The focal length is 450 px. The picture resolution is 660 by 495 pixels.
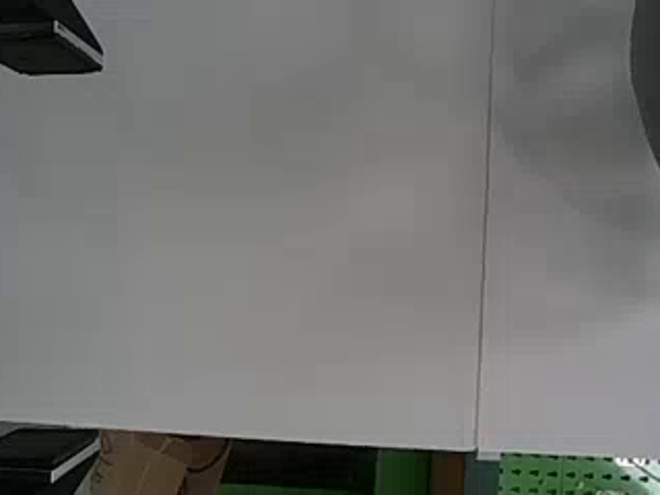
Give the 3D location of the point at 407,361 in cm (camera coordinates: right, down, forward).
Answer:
(6.3, 9.4, 36.4)

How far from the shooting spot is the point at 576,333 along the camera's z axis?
36.2 cm

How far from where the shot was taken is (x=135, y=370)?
0.371 metres

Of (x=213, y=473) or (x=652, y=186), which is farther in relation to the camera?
(x=213, y=473)

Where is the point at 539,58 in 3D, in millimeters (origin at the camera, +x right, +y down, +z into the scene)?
(173, -156, 368)

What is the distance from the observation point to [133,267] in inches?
14.73

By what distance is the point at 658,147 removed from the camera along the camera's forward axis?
258mm

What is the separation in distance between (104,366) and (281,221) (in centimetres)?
19.4

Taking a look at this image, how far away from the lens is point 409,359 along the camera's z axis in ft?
1.195

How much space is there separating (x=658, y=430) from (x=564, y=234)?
0.177 m

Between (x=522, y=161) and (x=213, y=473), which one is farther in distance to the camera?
(x=213, y=473)

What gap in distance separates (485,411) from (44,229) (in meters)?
0.402

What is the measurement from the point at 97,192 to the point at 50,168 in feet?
0.159

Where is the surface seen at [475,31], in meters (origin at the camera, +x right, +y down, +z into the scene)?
(0.121, -0.179, 0.370)

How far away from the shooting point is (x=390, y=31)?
0.373m

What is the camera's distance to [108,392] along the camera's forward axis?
0.371 metres

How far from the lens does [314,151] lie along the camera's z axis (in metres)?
0.372

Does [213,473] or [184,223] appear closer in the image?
[184,223]

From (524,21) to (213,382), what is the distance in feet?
1.300

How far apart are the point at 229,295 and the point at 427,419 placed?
7.55 inches

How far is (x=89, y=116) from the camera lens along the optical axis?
1.247 ft
